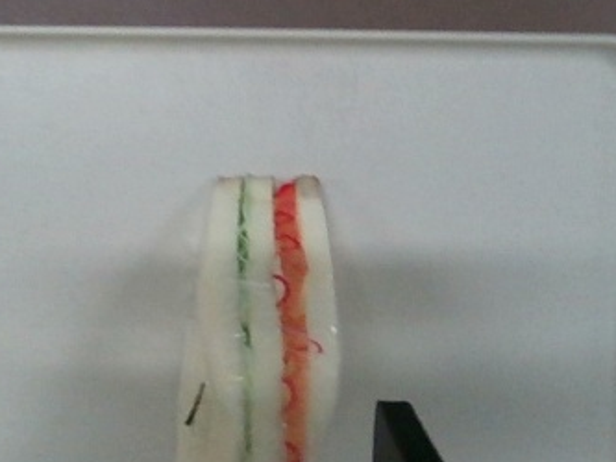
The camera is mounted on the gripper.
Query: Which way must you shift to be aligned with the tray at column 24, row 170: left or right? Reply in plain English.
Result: Left for the tray.
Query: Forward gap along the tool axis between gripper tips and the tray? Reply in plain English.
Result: The tray: 16.8 centimetres.
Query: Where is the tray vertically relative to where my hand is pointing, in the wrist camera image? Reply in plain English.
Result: Go 3.0 centimetres up.
